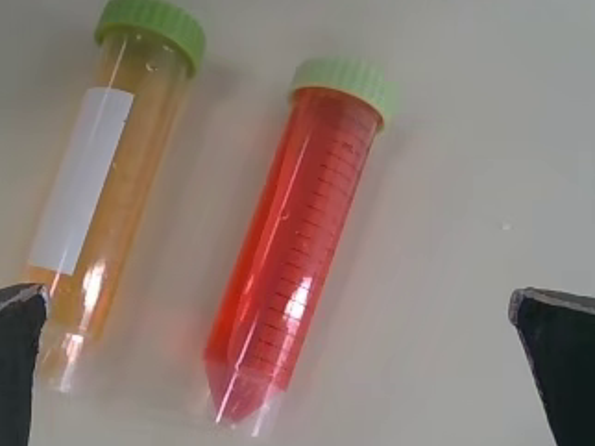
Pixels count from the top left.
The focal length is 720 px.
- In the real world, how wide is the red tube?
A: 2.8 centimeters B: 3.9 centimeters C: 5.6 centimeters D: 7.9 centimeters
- A
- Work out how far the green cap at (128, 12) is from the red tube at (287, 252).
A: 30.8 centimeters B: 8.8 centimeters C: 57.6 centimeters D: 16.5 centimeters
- B
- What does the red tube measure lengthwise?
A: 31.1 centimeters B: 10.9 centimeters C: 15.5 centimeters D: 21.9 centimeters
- B
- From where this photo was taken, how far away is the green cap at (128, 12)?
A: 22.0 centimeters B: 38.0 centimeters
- A
